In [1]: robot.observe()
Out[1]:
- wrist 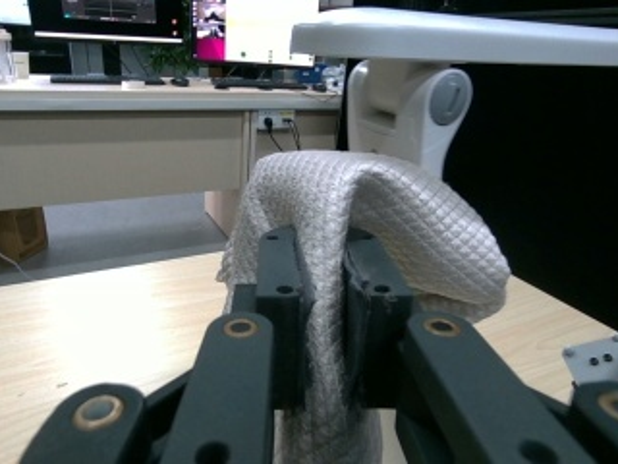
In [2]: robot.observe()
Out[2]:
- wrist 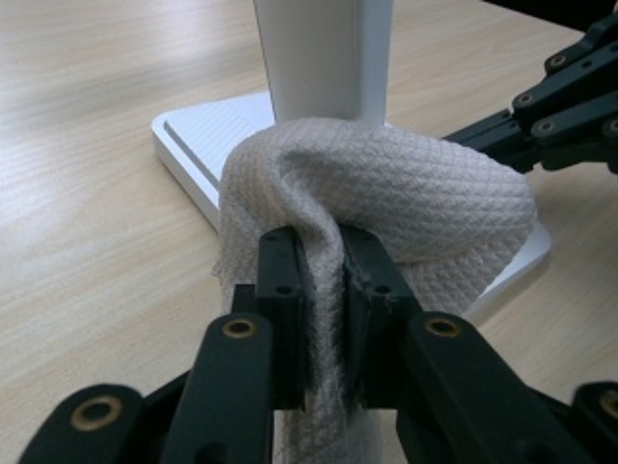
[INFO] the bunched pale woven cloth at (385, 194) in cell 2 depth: 99 mm
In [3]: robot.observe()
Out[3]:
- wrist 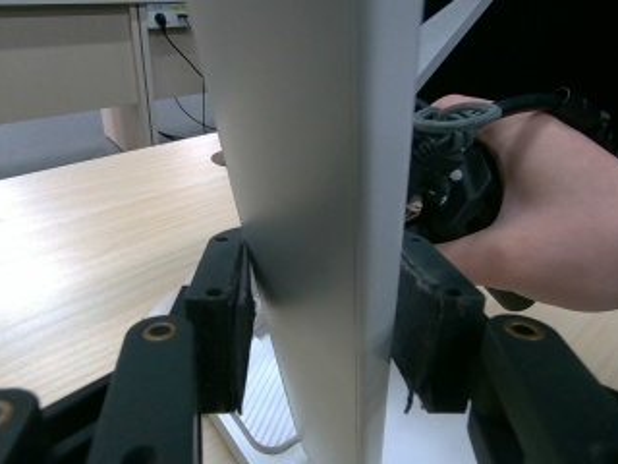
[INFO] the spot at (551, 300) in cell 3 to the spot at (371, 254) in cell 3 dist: 146 mm
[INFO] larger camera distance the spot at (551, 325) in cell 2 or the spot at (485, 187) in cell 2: The spot at (551, 325) in cell 2
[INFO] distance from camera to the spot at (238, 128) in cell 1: 1770 mm
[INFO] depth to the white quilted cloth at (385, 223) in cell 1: 110 mm
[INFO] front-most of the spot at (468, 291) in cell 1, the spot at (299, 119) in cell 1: The spot at (468, 291) in cell 1
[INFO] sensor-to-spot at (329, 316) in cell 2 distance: 88 mm
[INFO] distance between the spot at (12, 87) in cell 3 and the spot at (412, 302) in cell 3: 1665 mm
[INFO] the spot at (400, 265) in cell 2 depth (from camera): 122 mm
